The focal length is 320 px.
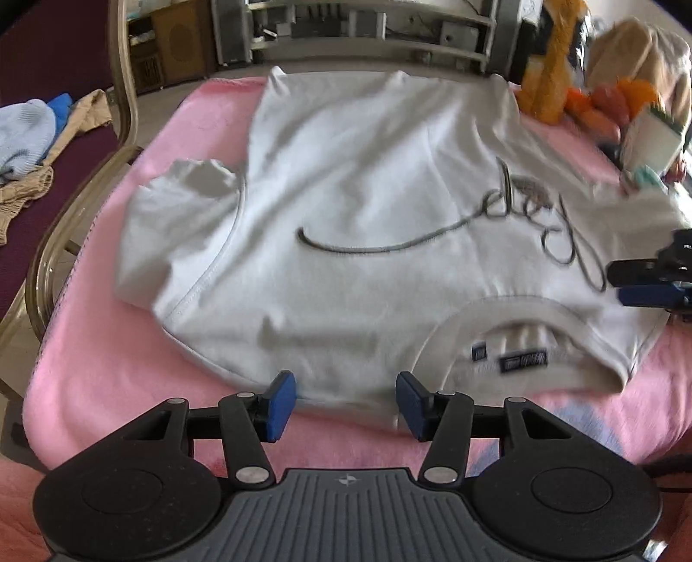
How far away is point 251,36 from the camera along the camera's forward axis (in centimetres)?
146.6

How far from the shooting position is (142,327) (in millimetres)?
172

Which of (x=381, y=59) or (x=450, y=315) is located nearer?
(x=450, y=315)

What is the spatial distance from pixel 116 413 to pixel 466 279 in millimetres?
227

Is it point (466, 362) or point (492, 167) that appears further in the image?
point (492, 167)

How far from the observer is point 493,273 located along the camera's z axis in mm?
197

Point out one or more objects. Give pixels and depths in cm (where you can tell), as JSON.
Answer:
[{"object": "white box", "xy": [653, 143]}, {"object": "pink cover", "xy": [100, 359], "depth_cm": 15.8}, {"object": "chair", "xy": [74, 186]}, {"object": "white t-shirt", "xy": [355, 182], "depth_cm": 24.3}]

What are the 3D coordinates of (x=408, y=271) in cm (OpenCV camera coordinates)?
(3.7, -2.1, 19.7)

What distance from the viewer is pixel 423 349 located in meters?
0.168

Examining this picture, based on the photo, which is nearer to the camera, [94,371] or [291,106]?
[94,371]

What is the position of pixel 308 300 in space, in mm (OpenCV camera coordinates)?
(-23, -3, 183)

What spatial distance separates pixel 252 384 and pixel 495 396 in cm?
12.6

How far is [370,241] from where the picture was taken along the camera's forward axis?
209 millimetres

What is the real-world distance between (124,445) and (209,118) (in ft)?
1.359

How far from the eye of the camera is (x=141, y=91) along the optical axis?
1512mm

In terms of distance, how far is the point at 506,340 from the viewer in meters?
0.170

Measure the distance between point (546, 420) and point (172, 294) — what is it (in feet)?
0.603

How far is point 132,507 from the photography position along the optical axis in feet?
0.138
